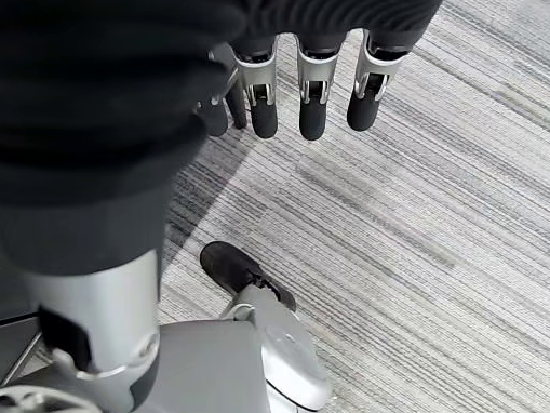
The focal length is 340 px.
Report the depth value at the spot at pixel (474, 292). 22.7 in.
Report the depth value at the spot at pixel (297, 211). 23.6 in.
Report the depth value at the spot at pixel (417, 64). 25.5 in.
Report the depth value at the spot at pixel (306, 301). 22.7 in.
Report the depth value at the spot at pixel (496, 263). 23.0 in.
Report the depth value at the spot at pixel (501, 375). 21.8 in.
